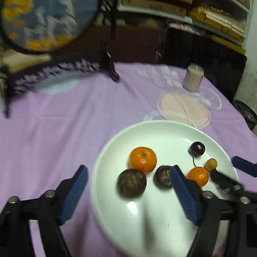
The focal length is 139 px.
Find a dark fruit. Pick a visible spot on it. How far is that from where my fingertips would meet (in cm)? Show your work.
Where the fingertips would meet: pixel (128, 166), depth ~ 13.1 cm
Dark fruit: pixel (132, 182), depth ~ 18.0 cm
Ahead = object depth - fingertip depth = 18.0 - 13.1 = 4.9 cm
Right of the fingertips ~ 0.5 cm
Down from the fingertips ~ 3.7 cm
Total distance = sqrt(ahead**2 + right**2 + down**2) = sqrt(4.9**2 + 0.5**2 + 3.7**2) = 6.2 cm
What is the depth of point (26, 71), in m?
0.309
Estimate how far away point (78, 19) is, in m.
0.285
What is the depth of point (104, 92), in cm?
39.0
